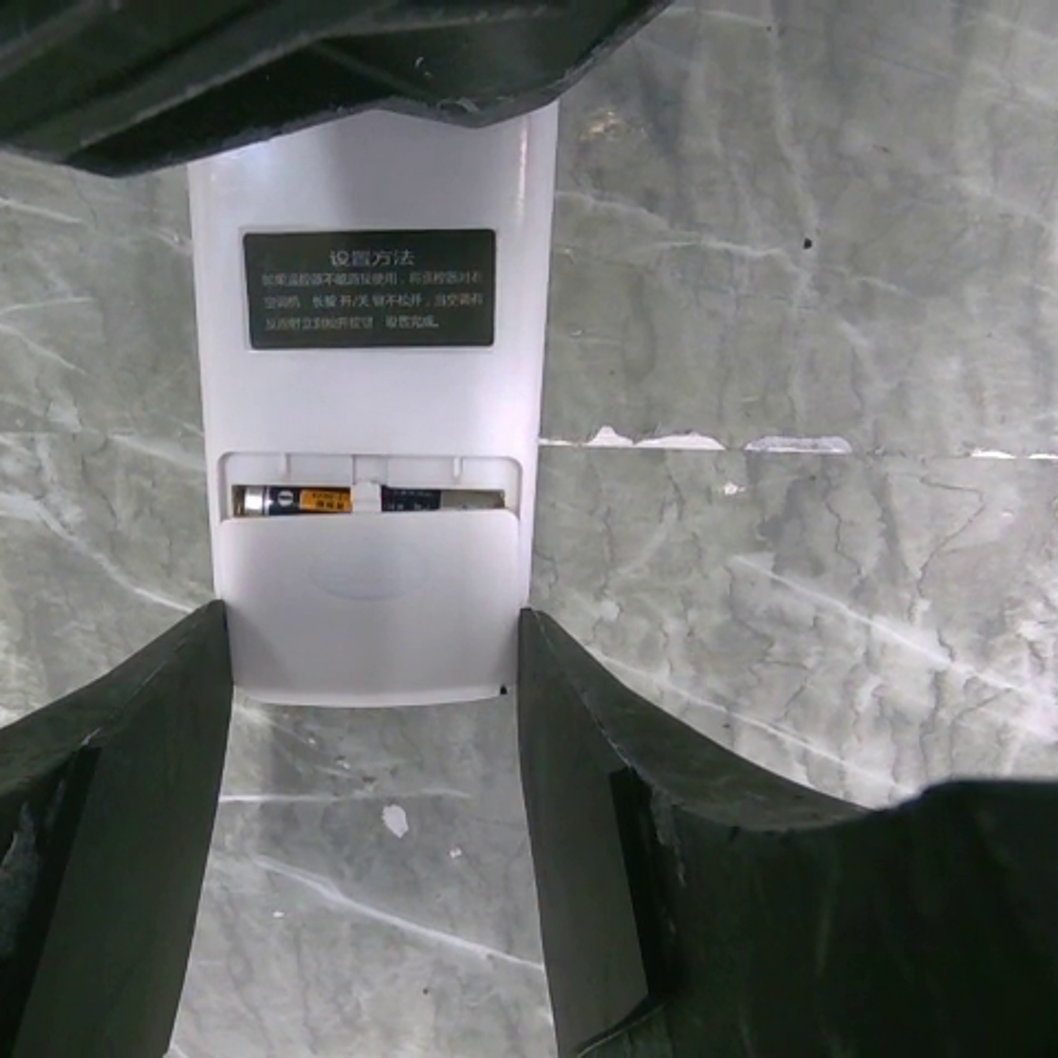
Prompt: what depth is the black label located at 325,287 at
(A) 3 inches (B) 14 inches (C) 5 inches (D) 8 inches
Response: (C)

